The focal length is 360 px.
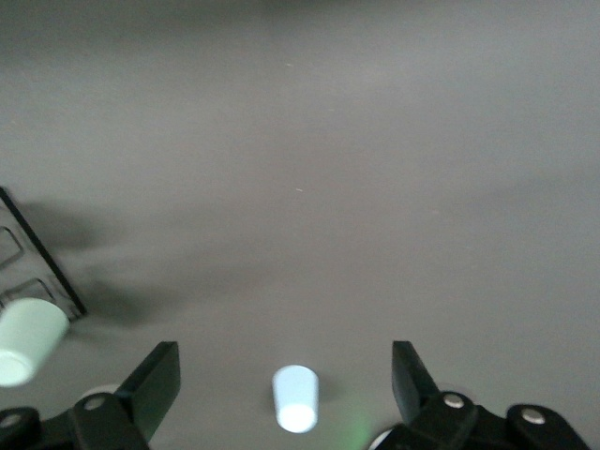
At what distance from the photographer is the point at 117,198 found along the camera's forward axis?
1.711 feet

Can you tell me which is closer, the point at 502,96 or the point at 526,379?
the point at 502,96

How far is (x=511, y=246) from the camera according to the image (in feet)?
1.95

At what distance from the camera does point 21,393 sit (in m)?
0.62

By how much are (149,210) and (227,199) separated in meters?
0.12

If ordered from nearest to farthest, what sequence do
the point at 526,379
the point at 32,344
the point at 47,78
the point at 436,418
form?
1. the point at 436,418
2. the point at 32,344
3. the point at 47,78
4. the point at 526,379

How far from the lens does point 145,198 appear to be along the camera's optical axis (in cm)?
52.5

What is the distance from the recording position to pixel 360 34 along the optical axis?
476 millimetres

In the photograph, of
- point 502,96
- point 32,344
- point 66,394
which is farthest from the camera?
point 66,394

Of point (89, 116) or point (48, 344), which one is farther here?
point (89, 116)

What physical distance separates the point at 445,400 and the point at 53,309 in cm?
52.2

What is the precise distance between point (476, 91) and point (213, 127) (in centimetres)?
37.4

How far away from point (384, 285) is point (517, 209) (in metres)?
0.24

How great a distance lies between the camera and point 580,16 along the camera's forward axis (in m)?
0.49

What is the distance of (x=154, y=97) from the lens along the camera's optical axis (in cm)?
48.2

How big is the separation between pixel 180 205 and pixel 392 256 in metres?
0.34

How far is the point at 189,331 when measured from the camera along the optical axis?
602mm

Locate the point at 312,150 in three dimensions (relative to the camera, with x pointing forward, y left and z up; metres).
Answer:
(0.520, -0.015, 0.109)

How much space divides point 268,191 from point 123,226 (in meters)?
0.22

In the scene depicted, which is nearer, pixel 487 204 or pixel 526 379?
pixel 487 204

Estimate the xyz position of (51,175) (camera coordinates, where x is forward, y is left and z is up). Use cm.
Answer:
(50.5, 35.3, 7.1)

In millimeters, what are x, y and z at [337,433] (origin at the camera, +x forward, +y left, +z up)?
(703, -67, -405)

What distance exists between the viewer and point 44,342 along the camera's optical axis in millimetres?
435
